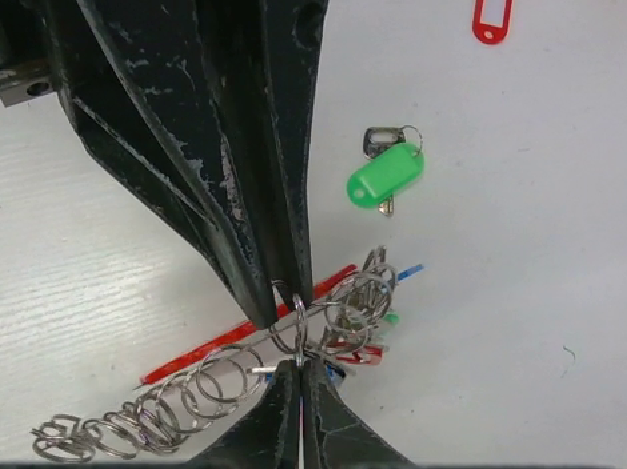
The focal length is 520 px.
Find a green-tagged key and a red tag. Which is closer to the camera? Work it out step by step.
Green-tagged key: at (399, 165), depth ~ 28.5 cm
Red tag: at (491, 29), depth ~ 31.8 cm
Depths: 28.5 < 31.8
Closer to the camera: green-tagged key
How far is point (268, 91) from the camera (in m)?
0.11
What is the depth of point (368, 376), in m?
0.27
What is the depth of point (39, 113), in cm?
27.1
